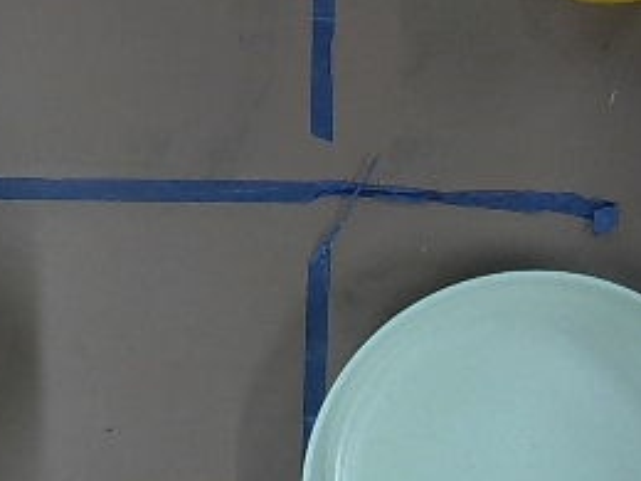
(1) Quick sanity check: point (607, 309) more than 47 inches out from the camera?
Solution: No.
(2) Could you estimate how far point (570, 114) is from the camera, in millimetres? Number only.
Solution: 526
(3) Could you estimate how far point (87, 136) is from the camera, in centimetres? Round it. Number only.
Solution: 50
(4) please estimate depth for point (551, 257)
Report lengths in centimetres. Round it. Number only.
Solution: 53
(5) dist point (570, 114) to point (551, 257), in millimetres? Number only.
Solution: 64
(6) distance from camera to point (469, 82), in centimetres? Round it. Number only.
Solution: 52
